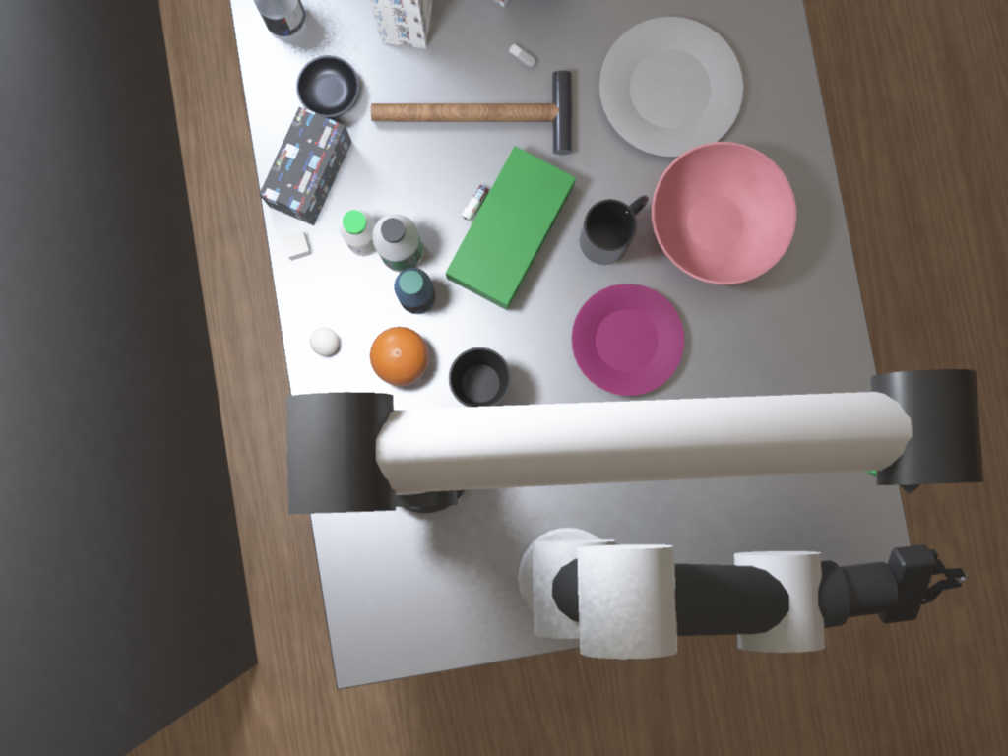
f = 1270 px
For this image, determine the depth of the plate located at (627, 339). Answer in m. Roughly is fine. approx. 1.7 metres
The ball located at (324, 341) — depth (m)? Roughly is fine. approx. 1.7 metres
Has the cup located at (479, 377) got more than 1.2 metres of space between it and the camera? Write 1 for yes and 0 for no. 1
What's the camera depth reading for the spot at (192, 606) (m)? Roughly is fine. approx. 1.9 metres
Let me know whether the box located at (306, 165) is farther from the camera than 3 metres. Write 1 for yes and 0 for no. 0
